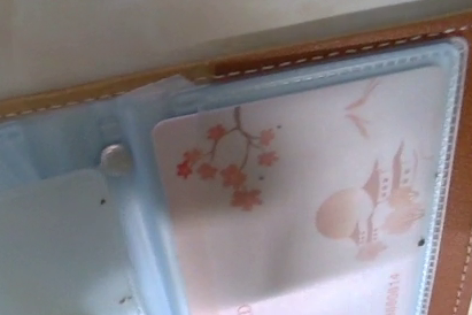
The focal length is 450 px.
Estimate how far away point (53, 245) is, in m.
0.093
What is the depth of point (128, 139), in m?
0.085
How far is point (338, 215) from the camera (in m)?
0.097
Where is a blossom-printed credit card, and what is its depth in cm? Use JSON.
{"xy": [301, 200], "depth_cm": 9.4}
